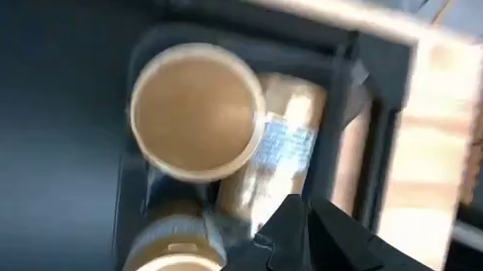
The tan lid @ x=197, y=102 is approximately 5.9 cm in width.
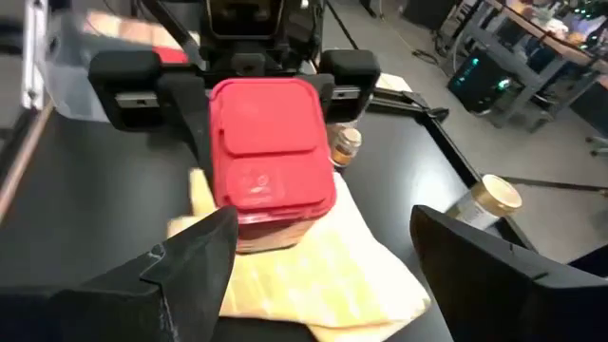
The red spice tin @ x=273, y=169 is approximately 5.0 cm in width.
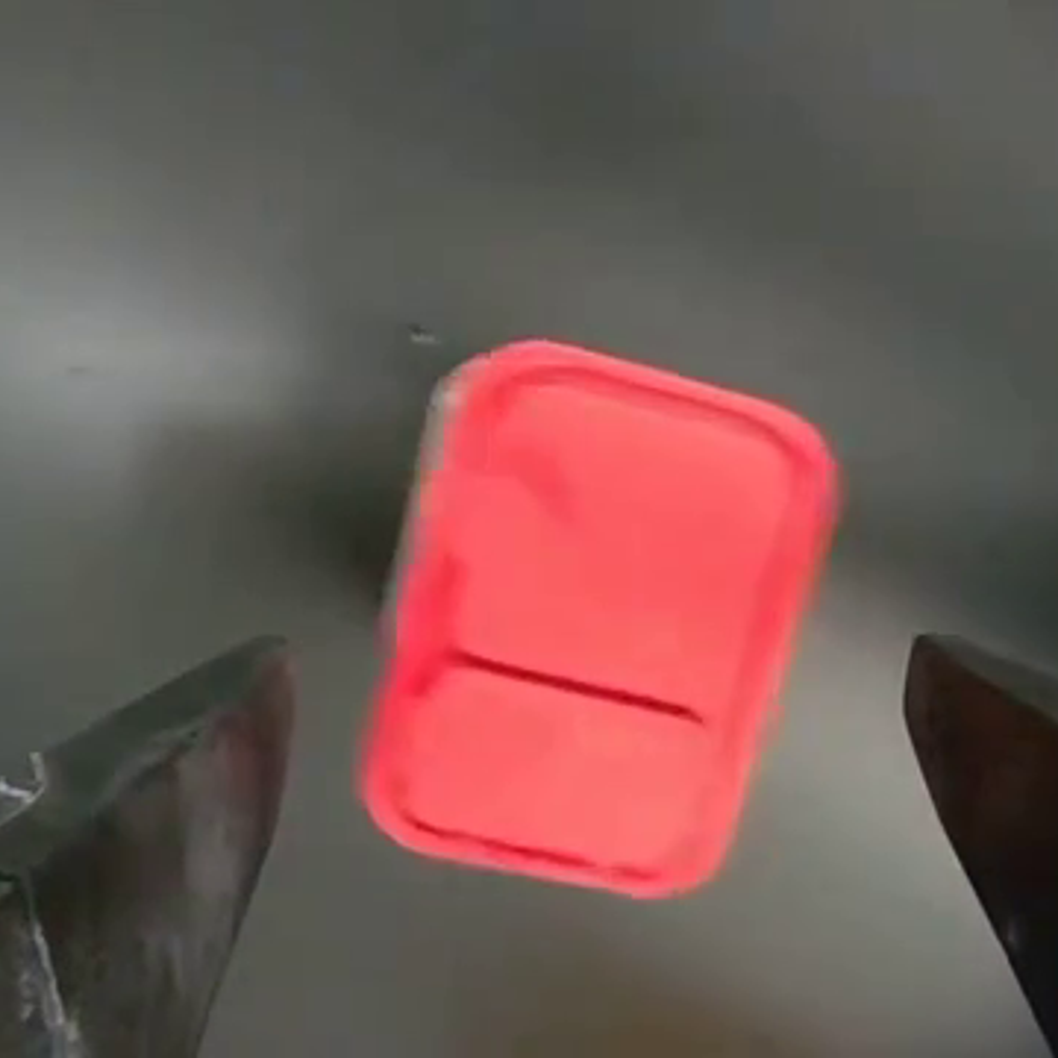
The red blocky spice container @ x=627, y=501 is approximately 5.0 cm in width.
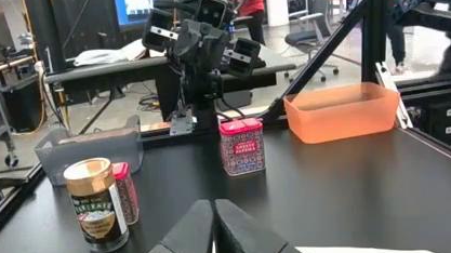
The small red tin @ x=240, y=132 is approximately 6.9 cm in width.
